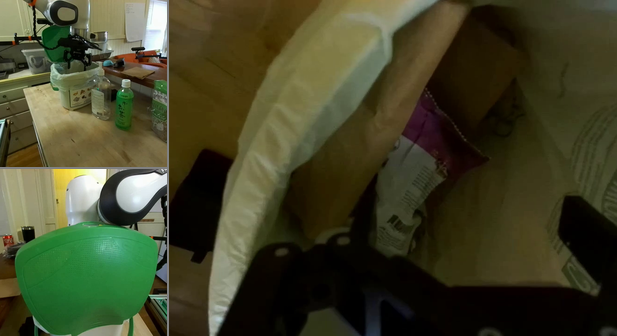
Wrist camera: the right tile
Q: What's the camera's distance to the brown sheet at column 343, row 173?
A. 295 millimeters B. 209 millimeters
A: B. 209 millimeters
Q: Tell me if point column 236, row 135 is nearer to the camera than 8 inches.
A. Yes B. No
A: B. No
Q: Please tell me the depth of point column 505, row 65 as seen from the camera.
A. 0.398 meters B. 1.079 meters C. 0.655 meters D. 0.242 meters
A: D. 0.242 meters
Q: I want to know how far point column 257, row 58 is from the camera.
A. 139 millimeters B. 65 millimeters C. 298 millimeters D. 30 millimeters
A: C. 298 millimeters
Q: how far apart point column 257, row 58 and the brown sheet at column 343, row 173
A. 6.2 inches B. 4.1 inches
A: A. 6.2 inches
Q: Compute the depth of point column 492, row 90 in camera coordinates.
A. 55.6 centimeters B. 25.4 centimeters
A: B. 25.4 centimeters
